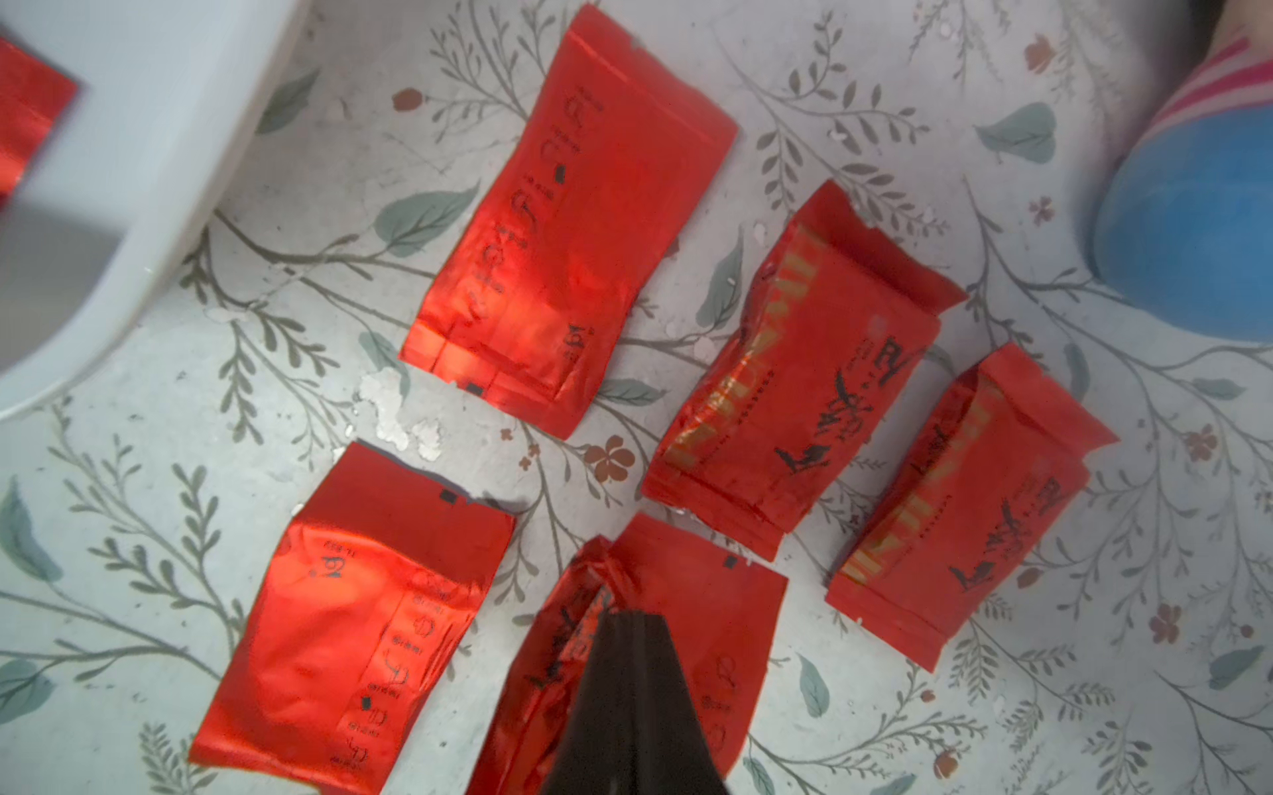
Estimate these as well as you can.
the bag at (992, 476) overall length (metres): 0.10
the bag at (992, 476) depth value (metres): 0.16
